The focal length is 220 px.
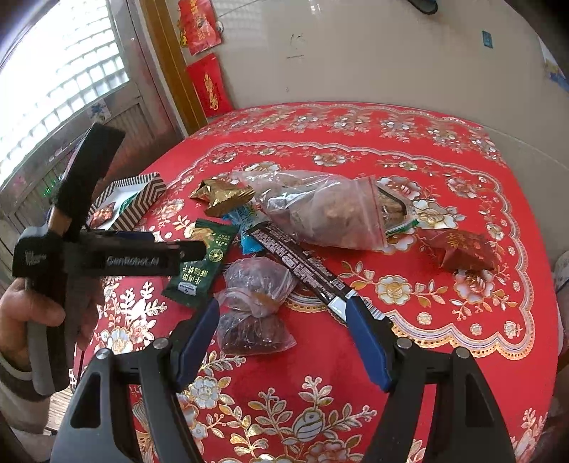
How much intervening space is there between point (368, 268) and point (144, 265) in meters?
0.170

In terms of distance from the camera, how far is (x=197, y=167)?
391 mm

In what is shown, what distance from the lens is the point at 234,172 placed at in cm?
33.6

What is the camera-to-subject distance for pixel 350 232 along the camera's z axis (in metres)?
0.155

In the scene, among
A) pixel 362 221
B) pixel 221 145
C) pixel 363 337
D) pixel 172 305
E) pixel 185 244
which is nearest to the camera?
pixel 363 337

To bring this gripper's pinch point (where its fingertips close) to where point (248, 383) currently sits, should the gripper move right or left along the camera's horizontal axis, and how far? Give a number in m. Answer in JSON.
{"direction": "left", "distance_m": 0.026}

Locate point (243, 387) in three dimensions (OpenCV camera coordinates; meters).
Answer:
(-0.029, 0.107, 0.132)

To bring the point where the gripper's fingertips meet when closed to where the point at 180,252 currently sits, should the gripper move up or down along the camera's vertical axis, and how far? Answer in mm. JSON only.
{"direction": "up", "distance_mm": 29}

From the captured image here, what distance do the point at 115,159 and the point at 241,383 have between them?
0.795 meters

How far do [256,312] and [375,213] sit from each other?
0.103 m

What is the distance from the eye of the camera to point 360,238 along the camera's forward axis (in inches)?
6.22

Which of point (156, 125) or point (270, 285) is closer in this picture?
point (270, 285)

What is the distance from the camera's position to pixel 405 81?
389 millimetres

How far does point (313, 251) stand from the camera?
0.200m

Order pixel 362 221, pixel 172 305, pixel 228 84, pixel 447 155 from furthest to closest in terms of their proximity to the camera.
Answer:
pixel 228 84 > pixel 447 155 > pixel 172 305 > pixel 362 221

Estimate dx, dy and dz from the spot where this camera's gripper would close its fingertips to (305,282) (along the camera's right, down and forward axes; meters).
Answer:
(0.017, -0.005, 0.033)

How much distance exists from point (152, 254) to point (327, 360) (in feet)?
0.446

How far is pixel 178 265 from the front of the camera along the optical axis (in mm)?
127

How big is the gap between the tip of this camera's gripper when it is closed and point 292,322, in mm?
42

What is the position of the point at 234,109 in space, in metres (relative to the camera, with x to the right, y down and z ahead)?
(-0.179, -0.489, 0.699)

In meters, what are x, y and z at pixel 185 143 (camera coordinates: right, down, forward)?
(-0.281, -0.284, 0.551)

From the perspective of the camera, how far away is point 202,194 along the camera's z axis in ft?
0.888

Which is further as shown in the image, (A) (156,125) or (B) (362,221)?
(A) (156,125)

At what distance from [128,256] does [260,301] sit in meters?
0.091

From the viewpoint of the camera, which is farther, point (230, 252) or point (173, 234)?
point (173, 234)

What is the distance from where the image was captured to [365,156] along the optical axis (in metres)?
0.295

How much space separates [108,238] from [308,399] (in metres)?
0.166
